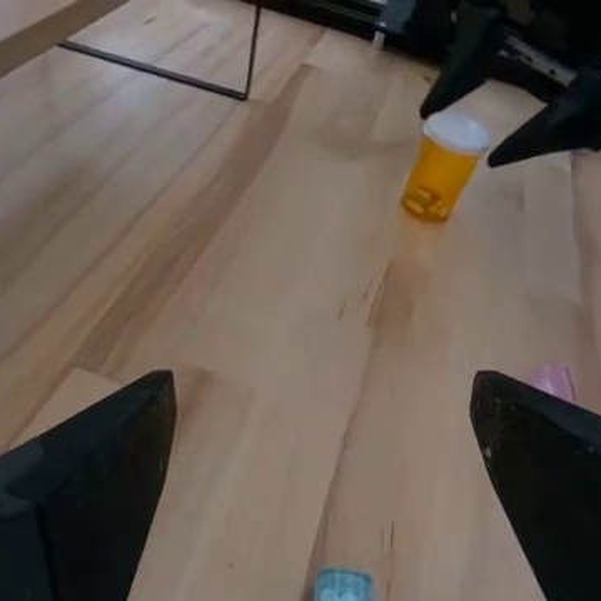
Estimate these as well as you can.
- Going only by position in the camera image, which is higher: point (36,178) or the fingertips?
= point (36,178)
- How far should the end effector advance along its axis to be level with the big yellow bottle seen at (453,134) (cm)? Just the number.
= 28.6
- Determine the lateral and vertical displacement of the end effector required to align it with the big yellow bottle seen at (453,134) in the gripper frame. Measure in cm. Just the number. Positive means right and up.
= (10.6, 4.0)
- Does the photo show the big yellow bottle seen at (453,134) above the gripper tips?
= yes
